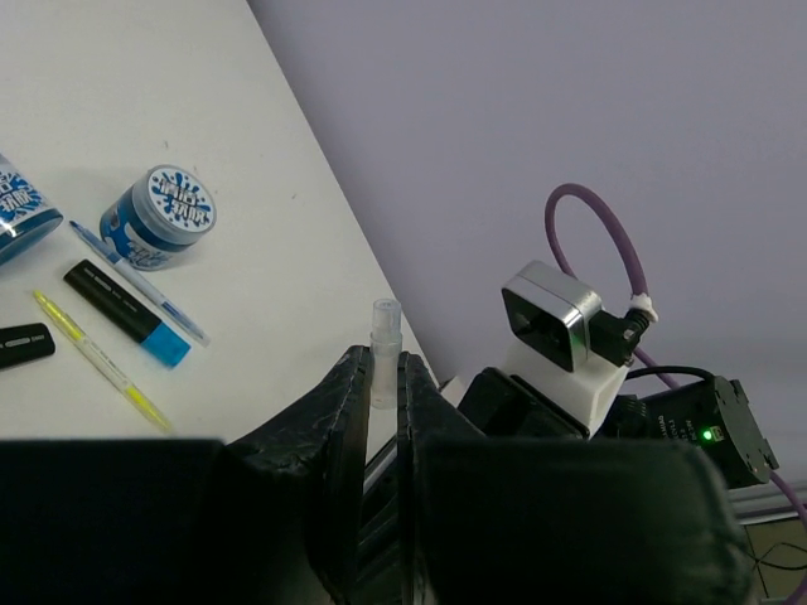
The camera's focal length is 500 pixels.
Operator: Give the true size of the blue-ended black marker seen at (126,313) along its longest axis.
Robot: 10.2 centimeters
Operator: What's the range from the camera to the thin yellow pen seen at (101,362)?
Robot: 35.7 centimeters
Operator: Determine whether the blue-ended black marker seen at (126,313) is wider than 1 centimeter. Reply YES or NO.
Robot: YES
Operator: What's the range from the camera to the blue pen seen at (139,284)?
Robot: 40.8 centimeters
